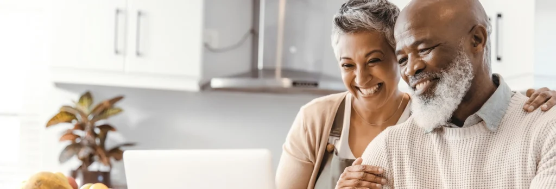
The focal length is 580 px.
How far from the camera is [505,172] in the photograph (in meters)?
1.15

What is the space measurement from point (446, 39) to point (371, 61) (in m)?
0.53

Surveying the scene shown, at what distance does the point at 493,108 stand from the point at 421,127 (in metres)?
0.19

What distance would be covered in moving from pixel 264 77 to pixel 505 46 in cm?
121

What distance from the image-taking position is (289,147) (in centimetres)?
193

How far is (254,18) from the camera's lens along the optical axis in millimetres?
3477

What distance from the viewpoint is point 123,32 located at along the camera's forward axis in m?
2.98

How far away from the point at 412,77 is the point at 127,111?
2.36 meters

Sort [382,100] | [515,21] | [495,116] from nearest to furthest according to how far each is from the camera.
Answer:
1. [495,116]
2. [382,100]
3. [515,21]

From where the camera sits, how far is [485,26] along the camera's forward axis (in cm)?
123

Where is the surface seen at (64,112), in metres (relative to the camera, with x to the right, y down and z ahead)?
(-1.08, 0.09, 2.94)

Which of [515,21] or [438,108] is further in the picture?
[515,21]

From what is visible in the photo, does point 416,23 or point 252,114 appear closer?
point 416,23

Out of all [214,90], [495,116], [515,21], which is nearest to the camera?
[495,116]

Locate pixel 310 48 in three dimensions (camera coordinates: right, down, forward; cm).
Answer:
(18, -26, 325)

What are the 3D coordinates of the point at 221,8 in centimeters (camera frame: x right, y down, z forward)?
(-33, -51, 344)

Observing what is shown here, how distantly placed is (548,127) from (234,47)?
247cm

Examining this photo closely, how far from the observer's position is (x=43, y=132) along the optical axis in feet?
10.6

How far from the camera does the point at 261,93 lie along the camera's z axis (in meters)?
3.42

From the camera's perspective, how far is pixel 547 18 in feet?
8.29

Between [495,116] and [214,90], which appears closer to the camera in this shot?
[495,116]

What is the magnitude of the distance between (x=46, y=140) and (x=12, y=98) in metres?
0.33

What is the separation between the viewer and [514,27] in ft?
8.69
